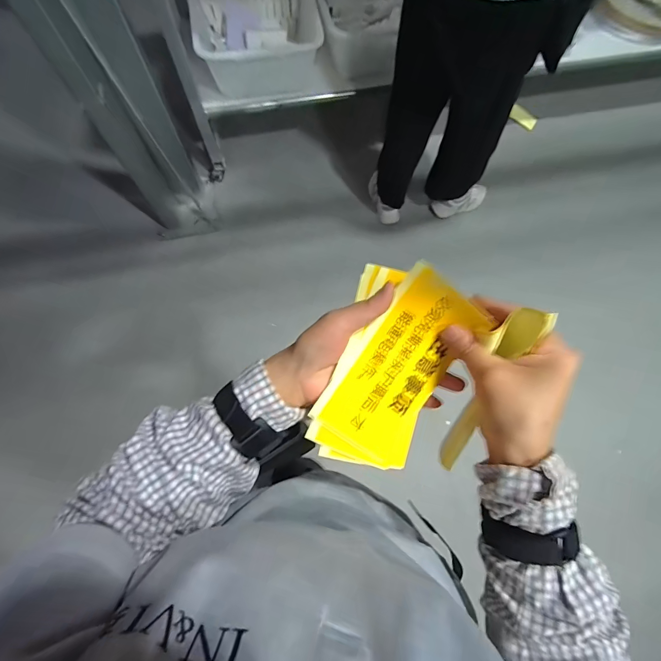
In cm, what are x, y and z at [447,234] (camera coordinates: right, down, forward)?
(50.5, -41.1, 154.9)

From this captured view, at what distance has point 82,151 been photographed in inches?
61.49

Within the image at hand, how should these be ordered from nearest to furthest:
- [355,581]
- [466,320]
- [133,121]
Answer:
1. [355,581]
2. [466,320]
3. [133,121]

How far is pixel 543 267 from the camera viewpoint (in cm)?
143.2

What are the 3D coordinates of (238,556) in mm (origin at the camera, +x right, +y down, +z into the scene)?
(-57, 139, 221)

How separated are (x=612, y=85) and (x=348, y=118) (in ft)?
4.757

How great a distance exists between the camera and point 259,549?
228 mm

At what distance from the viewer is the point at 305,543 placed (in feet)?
0.793

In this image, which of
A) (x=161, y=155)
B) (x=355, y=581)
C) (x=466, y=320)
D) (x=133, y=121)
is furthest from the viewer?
(x=161, y=155)

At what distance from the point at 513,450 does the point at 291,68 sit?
4.549ft

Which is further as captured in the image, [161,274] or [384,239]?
[384,239]

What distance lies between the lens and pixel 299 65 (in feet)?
3.973

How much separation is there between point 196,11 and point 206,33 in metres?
0.065

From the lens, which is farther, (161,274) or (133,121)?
(161,274)

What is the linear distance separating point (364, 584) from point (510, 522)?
117mm

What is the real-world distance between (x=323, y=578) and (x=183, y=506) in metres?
0.133

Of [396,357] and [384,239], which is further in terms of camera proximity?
[384,239]

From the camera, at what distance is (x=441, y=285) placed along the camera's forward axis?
0.920ft

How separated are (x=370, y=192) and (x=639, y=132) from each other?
165.1 cm

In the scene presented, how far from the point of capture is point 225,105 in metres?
1.262

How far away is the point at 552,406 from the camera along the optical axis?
0.811 ft

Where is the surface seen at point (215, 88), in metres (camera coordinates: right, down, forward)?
(-0.387, -0.813, 1.210)

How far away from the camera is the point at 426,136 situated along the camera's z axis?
1177 mm
